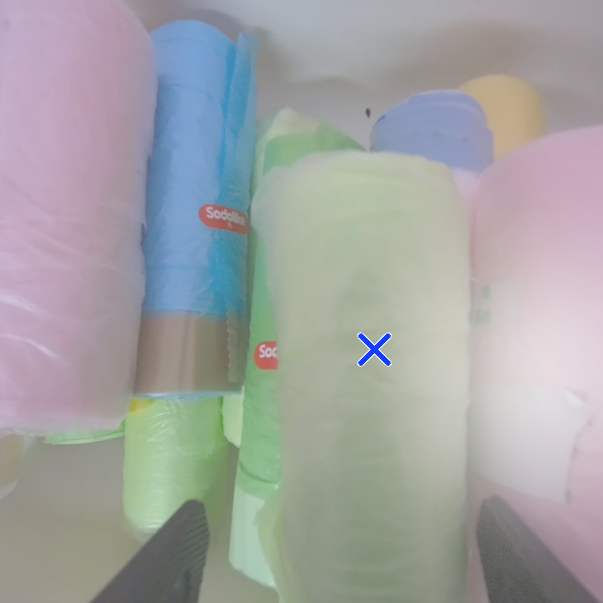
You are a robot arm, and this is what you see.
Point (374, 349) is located five centimetres from the end effector's fingertips.
